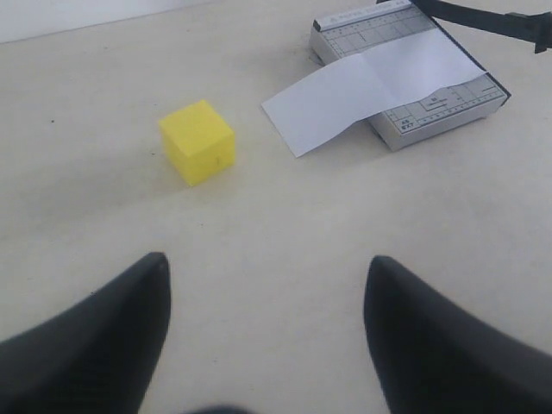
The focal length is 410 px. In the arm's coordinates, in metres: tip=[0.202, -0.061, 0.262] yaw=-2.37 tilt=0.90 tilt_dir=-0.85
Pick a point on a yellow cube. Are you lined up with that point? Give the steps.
Yellow cube: pixel (198, 138)
Spot straight below the gripper: (236, 391)
Offset right in the picture: about -0.056 m
Offset up in the picture: about 0.240 m
Picture right, in the arm's axes = (cos(yaw), sin(yaw)) = (cos(-2.37), sin(-2.37)) = (-0.717, -0.697)
Picture up, in the arm's axes = (-sin(yaw), cos(yaw)) = (0.697, -0.717)
Move = offset right * picture right + offset up * picture up = -0.056 * (-0.717, -0.697) + 0.240 * (0.697, -0.717) = (0.207, -0.133) m
Goal = tip + move = (0.202, -0.061) + (0.207, -0.133) = (0.409, -0.194) m
Distance to move = sqrt(0.207^2 + (-0.133)^2) = 0.246 m
Lined up (within 0.02 m)? 0.246 >= 0.02, so no
